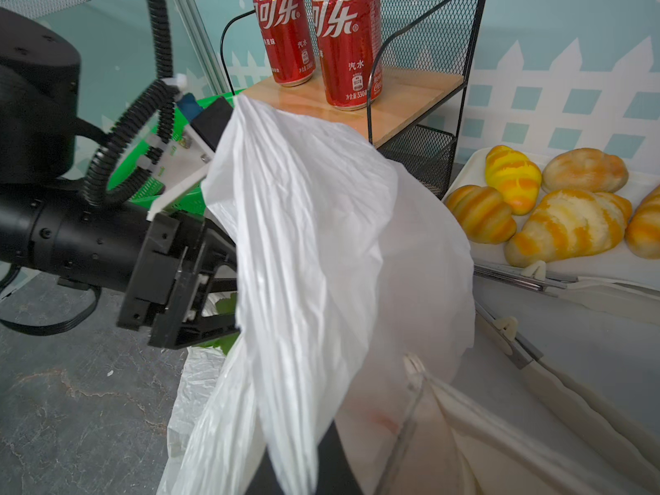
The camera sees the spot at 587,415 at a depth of 23.1 cm.
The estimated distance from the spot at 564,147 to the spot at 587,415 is 35.4 cm.
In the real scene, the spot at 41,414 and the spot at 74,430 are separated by 6.4 cm, point to point.
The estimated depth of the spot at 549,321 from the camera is 30.2 cm.
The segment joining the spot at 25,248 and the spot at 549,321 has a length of 42.4 cm.
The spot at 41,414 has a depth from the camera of 32.5 cm.
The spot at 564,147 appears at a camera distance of 43.0 cm.
